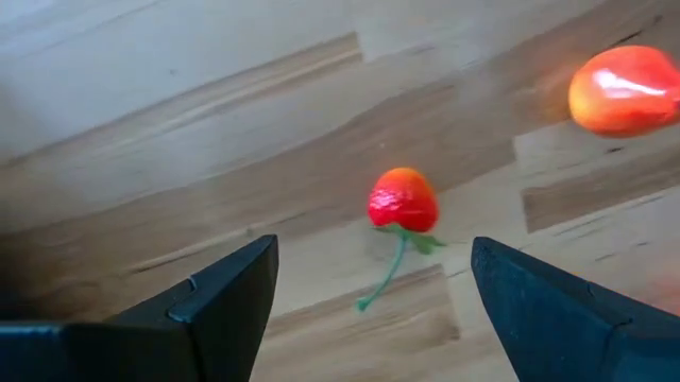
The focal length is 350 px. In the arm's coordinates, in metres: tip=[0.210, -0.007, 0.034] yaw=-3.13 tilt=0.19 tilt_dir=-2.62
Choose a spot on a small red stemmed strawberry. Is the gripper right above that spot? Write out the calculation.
Small red stemmed strawberry: at (404, 200)
Spot straight below the gripper: (354, 221)
Offset right in the picture ≈ 0.016 m
Offset up in the picture ≈ 0.012 m
Picture right, in the arm's axes = (cos(yaw), sin(yaw)) = (cos(-3.13), sin(-3.13)) = (-1.000, -0.012)
Picture up, in the arm's axes = (-sin(yaw), cos(yaw)) = (0.012, -1.000)
Move = offset right × picture right + offset up × picture up = 0.016 × (-1.000, -0.012) + 0.012 × (0.012, -1.000) = (-0.016, -0.012) m
New position = tip + move = (0.210, -0.007) + (-0.016, -0.012) = (0.194, -0.019) m
Distance to move = √((-0.016)² + (-0.012)²) = 0.02000 m
Lined up (within 0.02 m)? 0.02000 ≥ 0.02, so no
